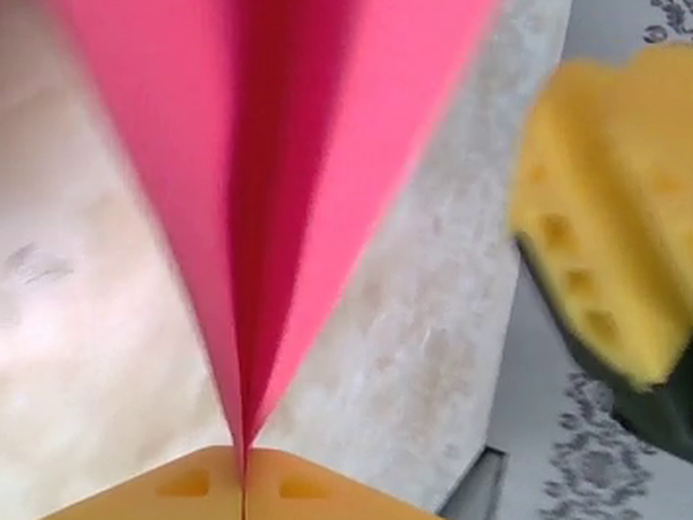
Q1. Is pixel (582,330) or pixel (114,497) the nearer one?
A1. Pixel (114,497).

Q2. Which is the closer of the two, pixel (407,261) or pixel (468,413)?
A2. Pixel (407,261).

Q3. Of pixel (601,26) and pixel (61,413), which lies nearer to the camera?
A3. Pixel (61,413).

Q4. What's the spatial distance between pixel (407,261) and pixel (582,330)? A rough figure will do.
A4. 156 millimetres.

